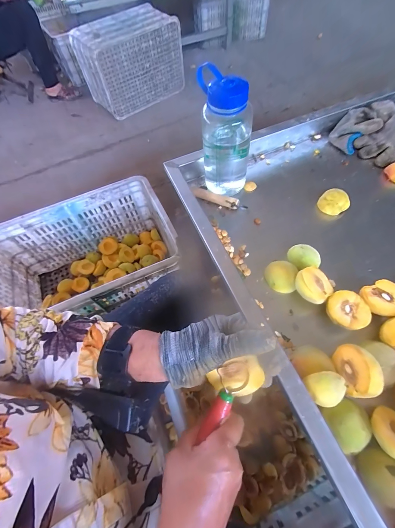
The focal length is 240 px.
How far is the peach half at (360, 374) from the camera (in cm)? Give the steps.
Edges: (346, 344), (371, 398)
Physical size: about 8.0 cm
Size in pixels = sqrt((371 - 346)^2 + (398 - 344)^2) = 60 px
Distance from the camera = focal length * physical size / size in pixels = 240 * 8.0 / 60 = 32.0 cm
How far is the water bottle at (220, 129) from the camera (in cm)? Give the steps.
Edges: (213, 64), (224, 195)
Physical size: about 25.4 cm
Size in pixels = sqrt((224 - 213)^2 + (195 - 64)^2) = 131 px
Distance from the camera = focal length * physical size / size in pixels = 240 * 25.4 / 131 = 46.5 cm
